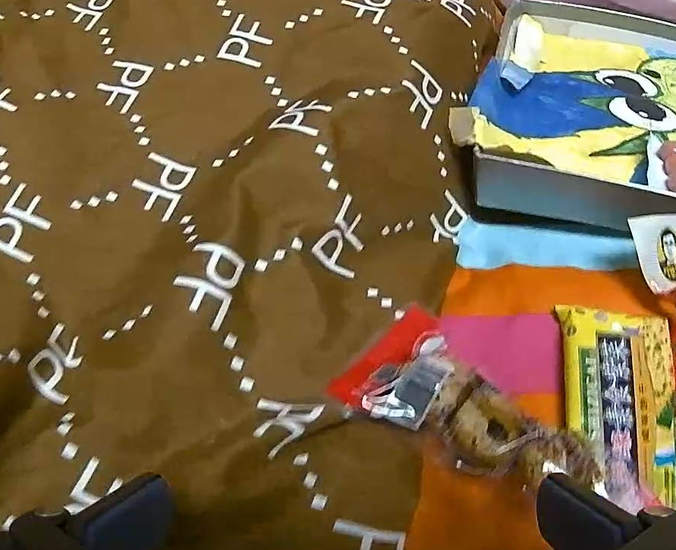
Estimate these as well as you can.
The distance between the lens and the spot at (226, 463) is 17.8 cm.
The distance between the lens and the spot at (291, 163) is 25.4 cm.
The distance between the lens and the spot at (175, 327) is 20.9 cm.
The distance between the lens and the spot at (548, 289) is 26.9 cm.
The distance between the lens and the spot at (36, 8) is 28.5 cm.
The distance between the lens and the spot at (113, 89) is 28.2 cm.
